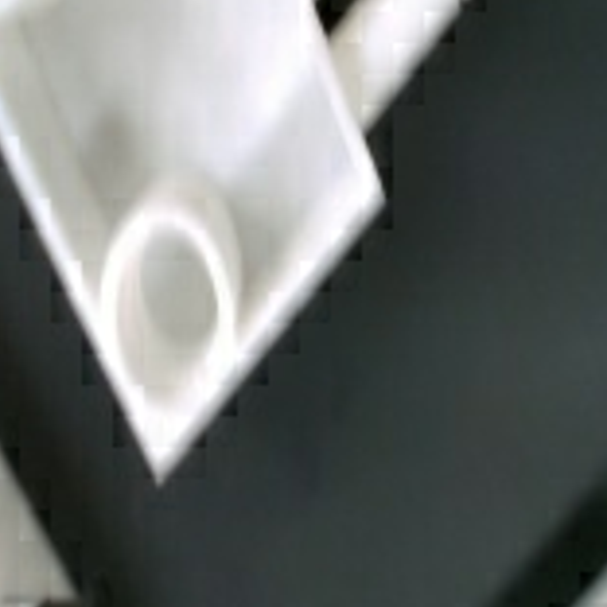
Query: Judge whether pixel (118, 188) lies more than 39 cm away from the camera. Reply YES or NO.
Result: NO.
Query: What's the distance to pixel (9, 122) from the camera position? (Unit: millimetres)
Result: ~148 mm.
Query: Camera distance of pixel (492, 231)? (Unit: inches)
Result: ~7.1 in.
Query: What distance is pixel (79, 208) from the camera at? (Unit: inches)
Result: ~6.5 in.
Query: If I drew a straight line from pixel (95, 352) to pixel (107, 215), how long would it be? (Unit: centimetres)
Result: ~2.4 cm.
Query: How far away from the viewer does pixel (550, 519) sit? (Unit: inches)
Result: ~7.6 in.
